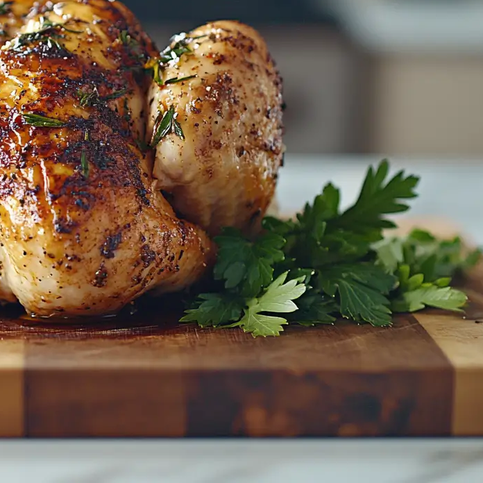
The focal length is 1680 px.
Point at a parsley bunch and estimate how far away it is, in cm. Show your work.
Location: (332, 264)
Endpoints: (189, 306), (477, 250)
Apparent size = √((477 − 189)² + (306 − 250)²) = 293 px
Actual size ≈ 12.9 cm
Depth = focal length × actual size ÷ apparent size = 1680 × 12.9 ÷ 293 = 74.0 cm
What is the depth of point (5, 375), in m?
0.649
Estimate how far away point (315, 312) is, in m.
0.714
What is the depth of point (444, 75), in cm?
154.5
